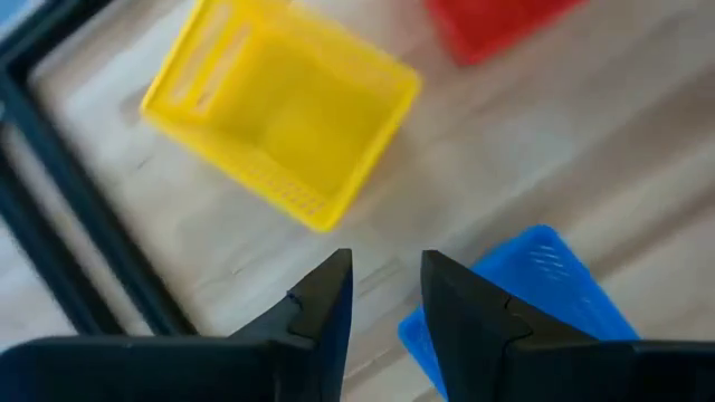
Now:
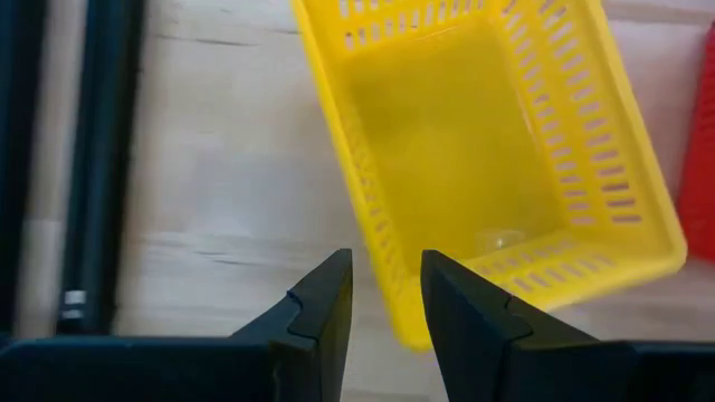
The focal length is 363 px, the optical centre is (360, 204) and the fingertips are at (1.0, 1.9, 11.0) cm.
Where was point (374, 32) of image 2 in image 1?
[209, 91]
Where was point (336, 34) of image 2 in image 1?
[189, 110]
